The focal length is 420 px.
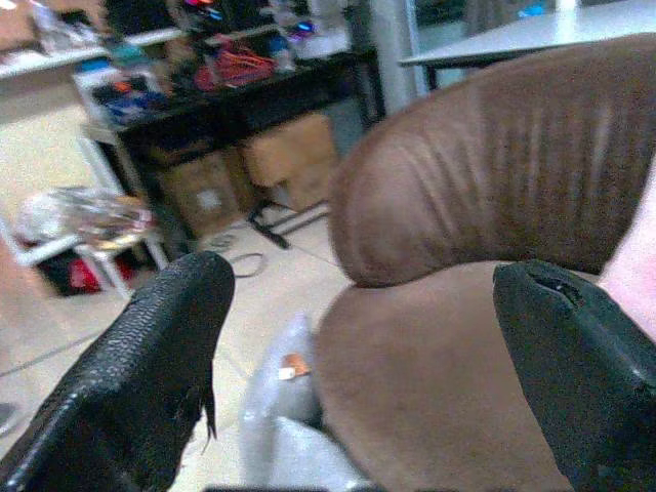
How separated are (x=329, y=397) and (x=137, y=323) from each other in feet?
2.110

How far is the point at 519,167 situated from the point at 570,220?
0.437 feet

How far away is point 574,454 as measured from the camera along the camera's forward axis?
0.077 meters

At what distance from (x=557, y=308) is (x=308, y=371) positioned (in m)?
0.735

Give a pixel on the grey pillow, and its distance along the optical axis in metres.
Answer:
[282,411], 0.690 metres

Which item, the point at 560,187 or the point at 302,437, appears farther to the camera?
the point at 560,187

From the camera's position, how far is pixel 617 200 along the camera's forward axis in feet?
2.295

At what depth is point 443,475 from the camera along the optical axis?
19.66 inches

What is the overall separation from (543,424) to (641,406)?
3.3 cm

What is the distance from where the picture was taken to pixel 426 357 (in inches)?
25.20

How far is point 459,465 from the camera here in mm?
498

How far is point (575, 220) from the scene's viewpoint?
2.456 feet

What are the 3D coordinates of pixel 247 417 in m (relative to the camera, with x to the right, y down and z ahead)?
(-0.155, 0.305, 0.747)

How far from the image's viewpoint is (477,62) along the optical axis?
1045 millimetres

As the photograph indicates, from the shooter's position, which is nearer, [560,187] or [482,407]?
[482,407]

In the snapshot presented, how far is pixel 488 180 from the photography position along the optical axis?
821 mm

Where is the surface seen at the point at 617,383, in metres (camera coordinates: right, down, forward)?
(0.042, 0.020, 0.063)

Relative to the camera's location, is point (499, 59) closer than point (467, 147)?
No
